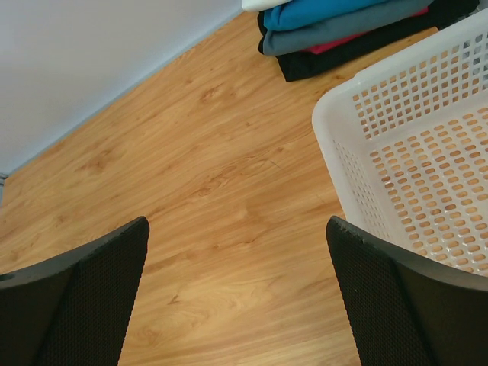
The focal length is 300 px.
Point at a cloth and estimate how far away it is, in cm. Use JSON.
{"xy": [367, 19], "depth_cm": 38.1}
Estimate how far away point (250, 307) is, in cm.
40.9
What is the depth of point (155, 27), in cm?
61.8
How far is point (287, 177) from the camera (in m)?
0.441
